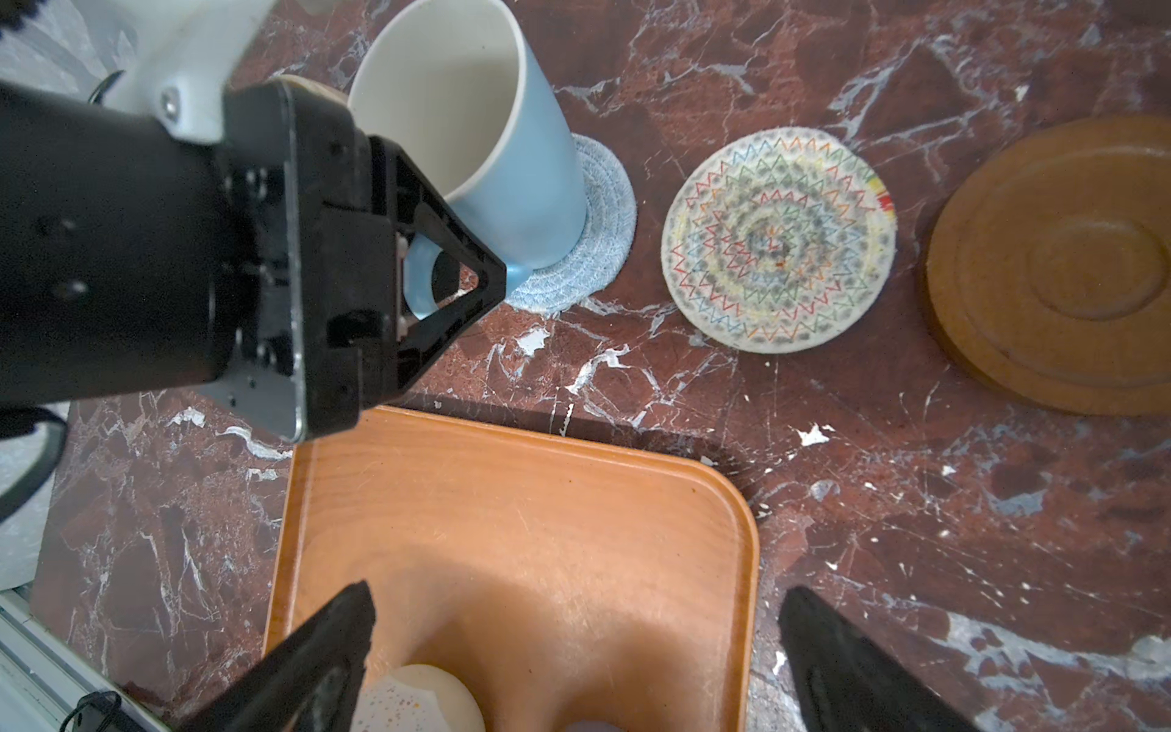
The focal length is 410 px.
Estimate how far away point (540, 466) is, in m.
0.24
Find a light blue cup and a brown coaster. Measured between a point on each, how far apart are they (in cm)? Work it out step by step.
Light blue cup: pixel (510, 163), depth ≈ 14.9 cm
Brown coaster: pixel (1046, 255), depth ≈ 16.7 cm
Offset in the image plane ≈ 21.6 cm
Depth offset = 16.7 − 14.9 = 1.8 cm
Distance = √(offset in the image plane² + depth offset²) = √(21.6² + 1.8²) = 21.7 cm
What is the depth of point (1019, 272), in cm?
16.9
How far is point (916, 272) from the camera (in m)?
0.19
